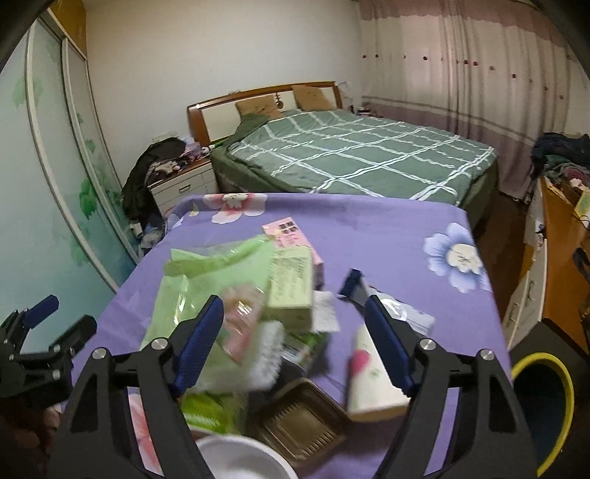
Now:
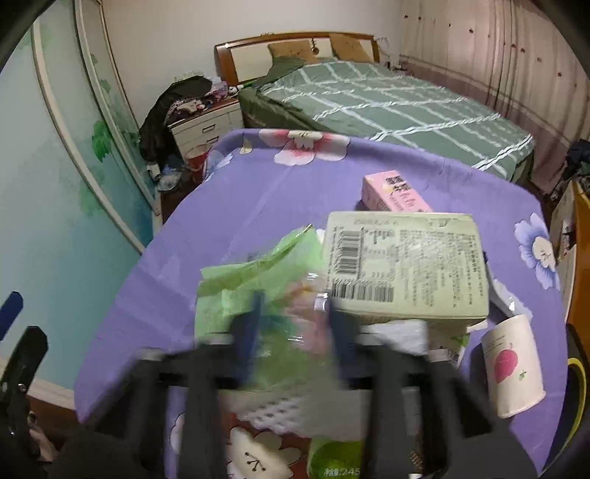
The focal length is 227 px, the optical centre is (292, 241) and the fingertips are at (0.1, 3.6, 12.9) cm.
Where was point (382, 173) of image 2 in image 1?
[278, 221]
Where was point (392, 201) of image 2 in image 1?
[278, 242]
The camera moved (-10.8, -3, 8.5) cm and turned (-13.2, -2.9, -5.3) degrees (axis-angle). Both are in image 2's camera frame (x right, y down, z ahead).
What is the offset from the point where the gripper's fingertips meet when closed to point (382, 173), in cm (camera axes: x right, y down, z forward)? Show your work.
In image 1: (278, 221)
Lens distortion: too large to triangulate
Depth by eye ≈ 25.5 cm
Right of the camera ≈ 11.0 cm
Down from the camera ≈ -8.3 cm
Offset = (right, down, depth) - fingertips = (11.0, -8.3, 25.5) - (0.1, 3.6, 12.9) = (10.9, -11.9, 12.6) cm
Between the fingers? no
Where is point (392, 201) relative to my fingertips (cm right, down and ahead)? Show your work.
In image 1: (278, 242)
Lens distortion: too large to triangulate
Depth by eye ≈ 22.3 cm
Right of the camera ≈ 10.6 cm
Down from the camera ≈ -4.2 cm
Offset = (right, down, depth) - fingertips = (10.6, -4.2, 22.3) - (0.1, 3.6, 12.9) = (10.5, -7.8, 9.4) cm
Between the fingers? no
